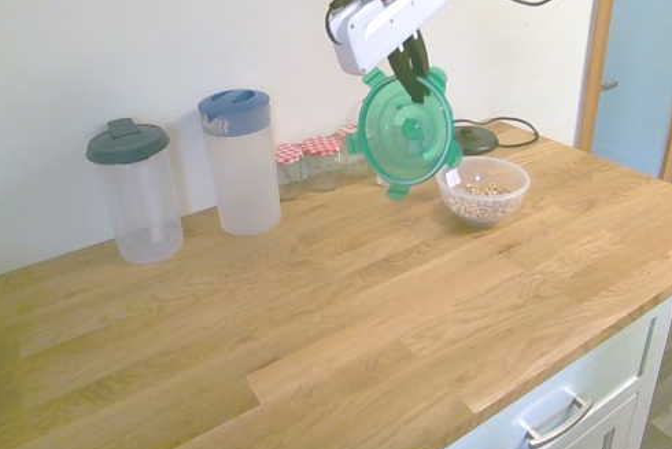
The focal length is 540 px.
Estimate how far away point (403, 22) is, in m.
0.702
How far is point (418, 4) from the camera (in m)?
0.713
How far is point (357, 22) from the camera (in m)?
0.654
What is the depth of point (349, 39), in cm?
65.1
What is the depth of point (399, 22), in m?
0.697
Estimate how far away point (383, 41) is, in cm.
68.6
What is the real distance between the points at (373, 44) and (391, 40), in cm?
3.1
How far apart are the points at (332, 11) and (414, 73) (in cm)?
16.1
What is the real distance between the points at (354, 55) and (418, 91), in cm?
13.8
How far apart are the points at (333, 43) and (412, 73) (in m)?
0.130
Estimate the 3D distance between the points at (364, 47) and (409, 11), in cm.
8.9
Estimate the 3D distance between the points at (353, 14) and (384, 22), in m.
0.053
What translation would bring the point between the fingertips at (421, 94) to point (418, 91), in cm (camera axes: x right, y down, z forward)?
-0.7, -0.2, -2.0
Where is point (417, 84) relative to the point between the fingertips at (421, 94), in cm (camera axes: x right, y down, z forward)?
-1.0, -1.1, -2.5
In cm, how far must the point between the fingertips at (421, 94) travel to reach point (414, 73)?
4.4
